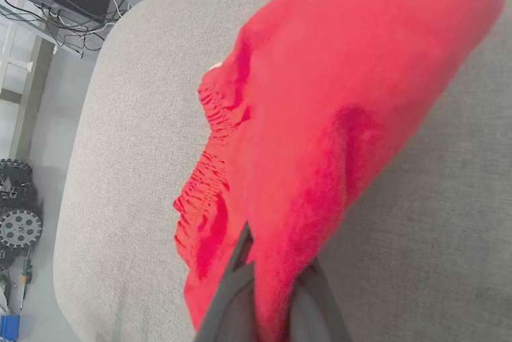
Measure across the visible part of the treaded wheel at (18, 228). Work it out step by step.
True size ≈ 18.6 cm
Edge pixels: (18, 209), (18, 248)
Size in the image = 248 - 209 = 39 px
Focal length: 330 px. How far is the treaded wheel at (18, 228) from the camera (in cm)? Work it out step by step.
Depth = focal length × true size / size in the image = 330 × 18.6 / 39 = 157.4 cm
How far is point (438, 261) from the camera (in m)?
0.143
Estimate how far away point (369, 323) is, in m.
0.156
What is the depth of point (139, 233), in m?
0.305
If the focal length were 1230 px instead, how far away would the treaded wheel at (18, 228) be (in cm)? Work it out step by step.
Depth = focal length × true size / size in the image = 1230 × 18.6 / 39 = 586.6 cm
